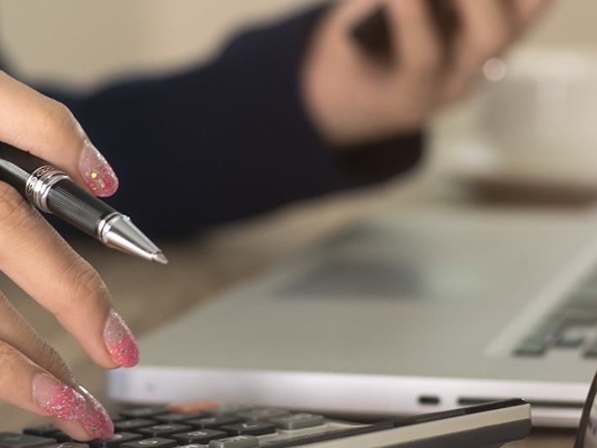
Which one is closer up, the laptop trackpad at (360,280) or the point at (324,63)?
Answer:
laptop trackpad at (360,280)
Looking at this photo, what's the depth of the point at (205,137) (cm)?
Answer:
83.7
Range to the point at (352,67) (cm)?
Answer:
81.6
